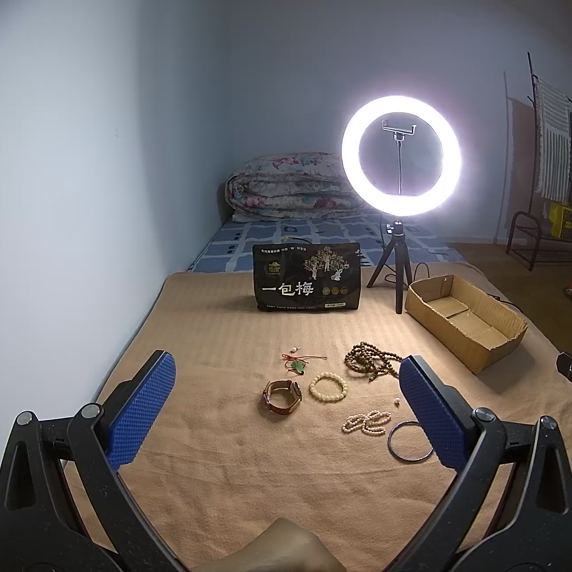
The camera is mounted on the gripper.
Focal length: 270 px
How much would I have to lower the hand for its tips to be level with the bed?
25.4 centimetres
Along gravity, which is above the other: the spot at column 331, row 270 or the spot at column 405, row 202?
The spot at column 405, row 202
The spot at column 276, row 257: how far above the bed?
12.1 centimetres
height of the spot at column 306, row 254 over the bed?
12.6 centimetres
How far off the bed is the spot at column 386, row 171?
30.3 centimetres
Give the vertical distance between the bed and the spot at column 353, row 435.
0.0 centimetres
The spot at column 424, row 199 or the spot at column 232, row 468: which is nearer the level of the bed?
The spot at column 232, row 468
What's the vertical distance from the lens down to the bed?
34.4 centimetres
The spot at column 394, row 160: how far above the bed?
32.9 centimetres
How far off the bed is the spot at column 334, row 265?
10.2 centimetres
